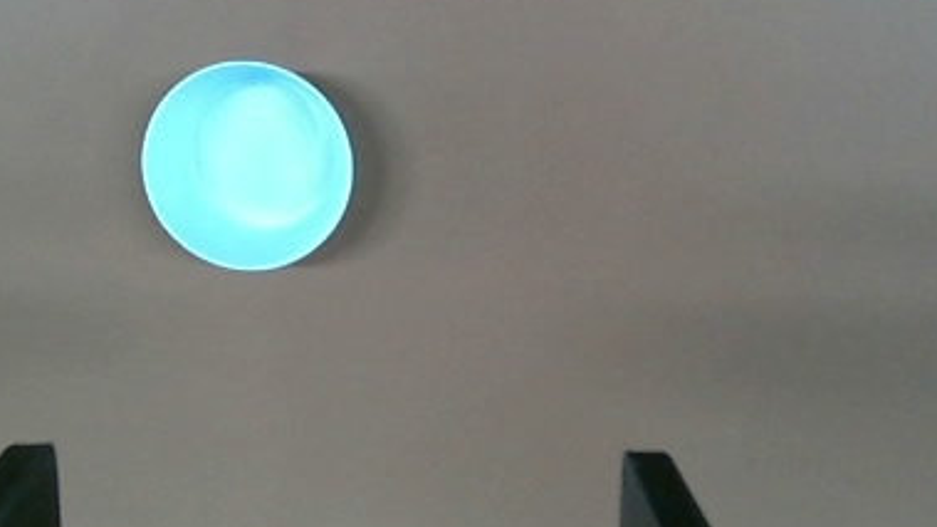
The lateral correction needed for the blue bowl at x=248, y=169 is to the left.
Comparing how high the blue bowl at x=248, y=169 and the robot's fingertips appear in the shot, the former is higher.
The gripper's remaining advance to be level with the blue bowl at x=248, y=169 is 412 millimeters.
